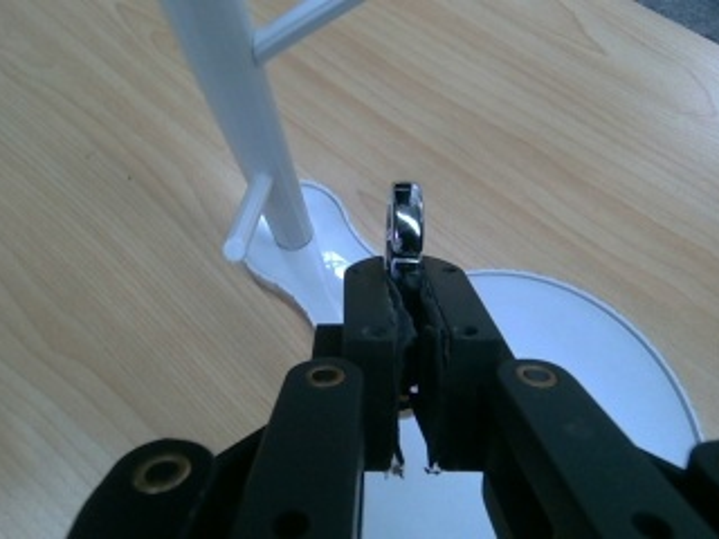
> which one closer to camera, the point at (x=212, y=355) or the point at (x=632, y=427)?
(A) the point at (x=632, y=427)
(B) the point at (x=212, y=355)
(A)
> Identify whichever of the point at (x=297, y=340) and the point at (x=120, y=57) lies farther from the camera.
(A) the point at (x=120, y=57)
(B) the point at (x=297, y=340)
(A)
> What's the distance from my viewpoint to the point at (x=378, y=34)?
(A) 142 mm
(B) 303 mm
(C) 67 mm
(B)
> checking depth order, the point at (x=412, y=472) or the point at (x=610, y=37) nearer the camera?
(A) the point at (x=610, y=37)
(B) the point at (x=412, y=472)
(B)
